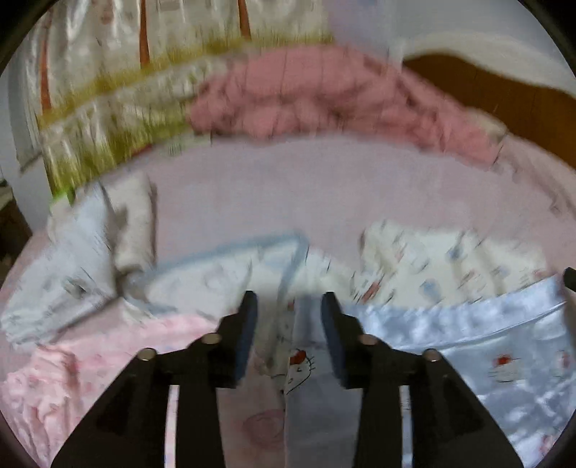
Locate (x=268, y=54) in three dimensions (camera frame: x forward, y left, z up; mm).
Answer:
(535, 59, 609)

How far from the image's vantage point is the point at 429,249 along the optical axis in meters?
0.20

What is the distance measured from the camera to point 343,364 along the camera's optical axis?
0.07 meters

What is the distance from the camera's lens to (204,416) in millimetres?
42

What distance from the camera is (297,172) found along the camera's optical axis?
1.248ft

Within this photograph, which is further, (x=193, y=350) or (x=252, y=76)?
(x=252, y=76)

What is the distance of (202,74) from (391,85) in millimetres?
702

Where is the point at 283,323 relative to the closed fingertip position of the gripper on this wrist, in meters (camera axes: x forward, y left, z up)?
(0.037, 0.003, -0.031)

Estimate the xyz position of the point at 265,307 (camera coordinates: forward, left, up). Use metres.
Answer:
(0.179, 0.017, -0.056)

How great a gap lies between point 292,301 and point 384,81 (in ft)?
2.22

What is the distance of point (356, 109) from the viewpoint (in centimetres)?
53.5

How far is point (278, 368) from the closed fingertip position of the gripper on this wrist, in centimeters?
5.5

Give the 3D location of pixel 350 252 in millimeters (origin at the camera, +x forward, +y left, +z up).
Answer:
(220, -65, -12)

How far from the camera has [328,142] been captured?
0.51 meters

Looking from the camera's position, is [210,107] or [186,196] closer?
[186,196]

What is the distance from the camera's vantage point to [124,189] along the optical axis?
1.069 feet

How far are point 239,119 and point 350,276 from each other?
0.58 metres

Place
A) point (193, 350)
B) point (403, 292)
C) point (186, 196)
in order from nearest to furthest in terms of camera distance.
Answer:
point (193, 350) < point (403, 292) < point (186, 196)

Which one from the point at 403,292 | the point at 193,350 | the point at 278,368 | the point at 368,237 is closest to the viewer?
the point at 193,350

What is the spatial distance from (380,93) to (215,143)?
0.53m

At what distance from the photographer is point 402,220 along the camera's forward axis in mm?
248

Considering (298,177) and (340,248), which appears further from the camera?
(298,177)

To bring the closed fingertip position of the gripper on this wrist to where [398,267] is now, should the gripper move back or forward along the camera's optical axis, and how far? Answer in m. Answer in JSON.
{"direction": "forward", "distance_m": 0.062}

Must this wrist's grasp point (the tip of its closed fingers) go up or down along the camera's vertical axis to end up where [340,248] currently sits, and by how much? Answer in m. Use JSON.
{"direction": "up", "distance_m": 0.026}

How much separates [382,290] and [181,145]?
73.3 centimetres

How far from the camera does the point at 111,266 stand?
182 millimetres

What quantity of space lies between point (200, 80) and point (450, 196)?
3.012 ft
